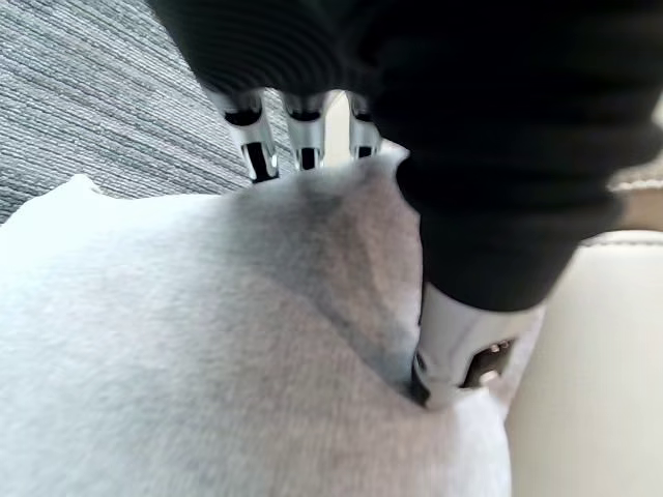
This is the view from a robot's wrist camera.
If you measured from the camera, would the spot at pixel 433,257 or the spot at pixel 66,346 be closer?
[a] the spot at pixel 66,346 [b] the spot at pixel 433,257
[b] the spot at pixel 433,257
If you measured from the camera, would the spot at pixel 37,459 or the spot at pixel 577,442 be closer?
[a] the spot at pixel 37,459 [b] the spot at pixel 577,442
[a] the spot at pixel 37,459
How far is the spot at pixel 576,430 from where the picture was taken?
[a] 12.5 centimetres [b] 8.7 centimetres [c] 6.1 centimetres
[a] 12.5 centimetres
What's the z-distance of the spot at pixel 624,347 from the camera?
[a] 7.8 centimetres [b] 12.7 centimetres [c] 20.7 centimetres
[b] 12.7 centimetres
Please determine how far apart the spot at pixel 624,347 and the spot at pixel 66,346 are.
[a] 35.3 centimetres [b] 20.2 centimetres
[b] 20.2 centimetres
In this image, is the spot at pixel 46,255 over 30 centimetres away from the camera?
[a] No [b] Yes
[a] No
